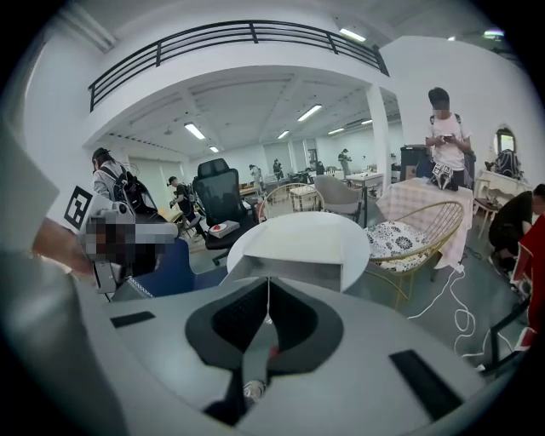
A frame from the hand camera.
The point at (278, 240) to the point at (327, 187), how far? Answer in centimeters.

91.4 cm

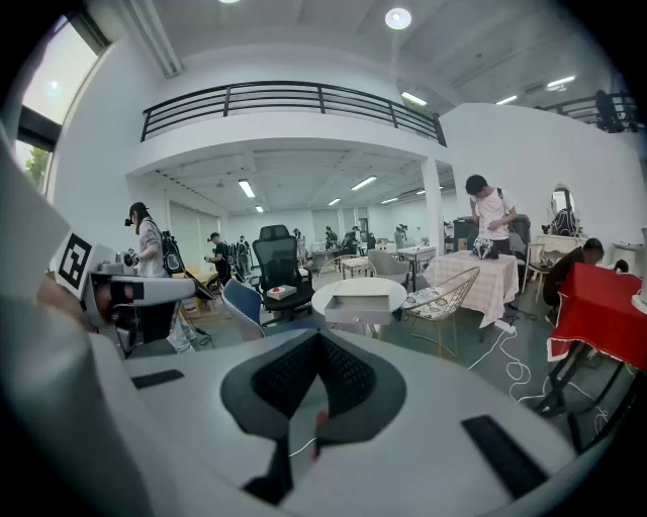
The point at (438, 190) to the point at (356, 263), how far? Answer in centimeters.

238.4 cm

